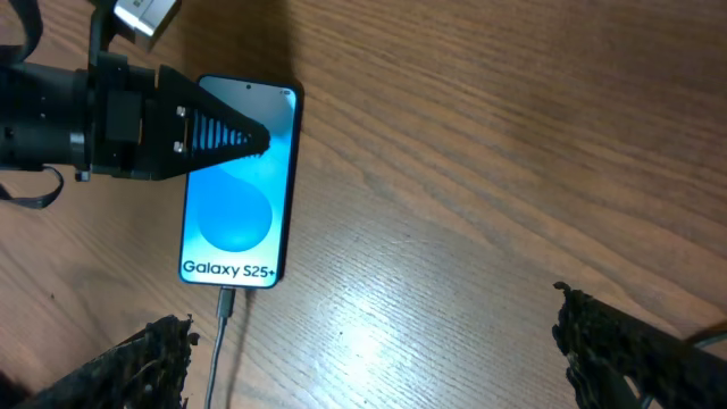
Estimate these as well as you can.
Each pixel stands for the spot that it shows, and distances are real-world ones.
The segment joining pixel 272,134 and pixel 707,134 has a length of 11 inches.
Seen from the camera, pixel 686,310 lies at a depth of 8 inches.
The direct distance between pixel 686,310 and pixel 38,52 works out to 24 inches.
